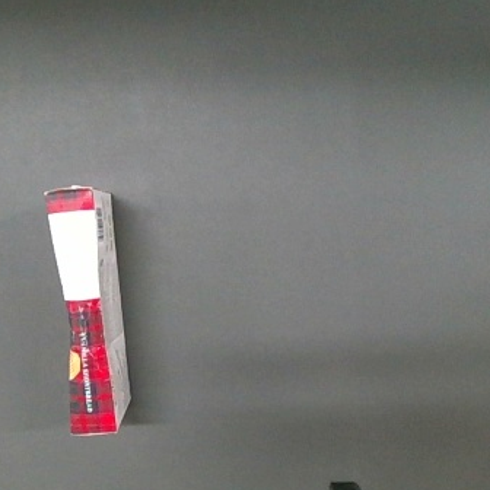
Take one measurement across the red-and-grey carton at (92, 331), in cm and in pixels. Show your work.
Actual size ≈ 20.8 cm
Edges: (77, 187), (103, 433)
Size in the image = sqrt((103 - 77)^2 + (433 - 187)^2) = 247 px
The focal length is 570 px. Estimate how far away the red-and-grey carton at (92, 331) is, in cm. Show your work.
Distance from the camera = focal length * actual size / size in the image = 570 * 20.8 / 247 = 48.0 cm
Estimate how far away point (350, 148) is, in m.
0.510
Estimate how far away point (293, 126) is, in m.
0.507
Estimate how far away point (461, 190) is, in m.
0.517
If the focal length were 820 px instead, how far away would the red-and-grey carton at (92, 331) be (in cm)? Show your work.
Distance from the camera = focal length * actual size / size in the image = 820 * 20.8 / 247 = 69.1 cm
